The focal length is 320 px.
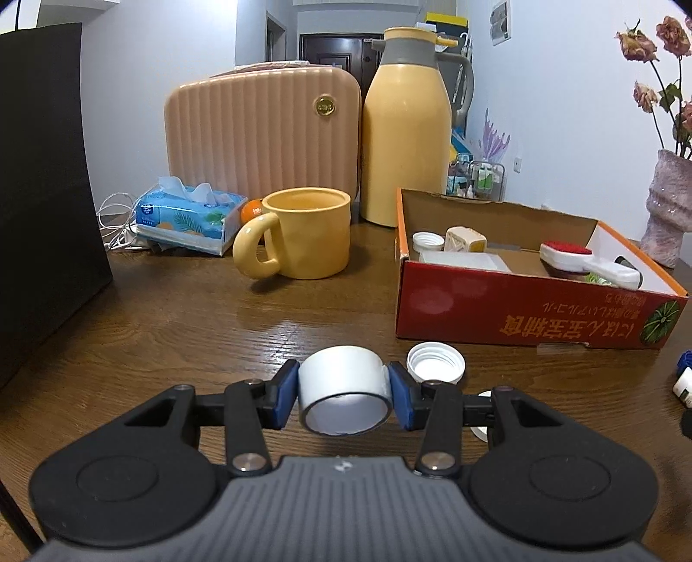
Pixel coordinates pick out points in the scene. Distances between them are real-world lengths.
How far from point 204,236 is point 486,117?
2.421 m

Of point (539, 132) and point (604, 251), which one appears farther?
point (539, 132)

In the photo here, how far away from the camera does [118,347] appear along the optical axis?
9.07 inches

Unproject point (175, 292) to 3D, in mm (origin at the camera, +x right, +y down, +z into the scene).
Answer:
(-178, 4, 308)

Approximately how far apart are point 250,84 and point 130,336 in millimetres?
353

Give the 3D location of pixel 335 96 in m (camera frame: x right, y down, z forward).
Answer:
(-0.013, -0.257, 0.379)

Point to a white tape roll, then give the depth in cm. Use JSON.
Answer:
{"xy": [342, 376], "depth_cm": 12.6}

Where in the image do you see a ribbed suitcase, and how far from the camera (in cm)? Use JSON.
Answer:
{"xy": [260, 134], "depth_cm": 40.8}

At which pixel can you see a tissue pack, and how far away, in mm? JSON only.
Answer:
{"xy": [186, 212], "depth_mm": 350}

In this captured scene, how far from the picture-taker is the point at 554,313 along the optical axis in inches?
8.65

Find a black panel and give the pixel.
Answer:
(39, 173)

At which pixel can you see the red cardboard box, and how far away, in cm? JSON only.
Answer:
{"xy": [519, 311], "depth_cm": 22.4}

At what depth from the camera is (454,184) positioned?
2160mm

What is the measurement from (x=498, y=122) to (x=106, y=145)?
11.365ft

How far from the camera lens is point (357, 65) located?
3.680 m

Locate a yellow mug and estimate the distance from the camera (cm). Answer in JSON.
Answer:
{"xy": [303, 234], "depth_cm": 30.7}

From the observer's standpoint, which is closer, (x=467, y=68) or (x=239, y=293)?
(x=239, y=293)

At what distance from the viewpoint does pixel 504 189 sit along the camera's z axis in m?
1.807

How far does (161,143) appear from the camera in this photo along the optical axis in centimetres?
234.2

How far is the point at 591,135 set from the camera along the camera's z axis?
88.9 centimetres

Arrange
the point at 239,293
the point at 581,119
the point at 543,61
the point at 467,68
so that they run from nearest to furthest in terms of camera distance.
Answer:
the point at 239,293
the point at 467,68
the point at 581,119
the point at 543,61

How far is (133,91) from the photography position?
2.064 meters

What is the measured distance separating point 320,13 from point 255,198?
181.06 inches
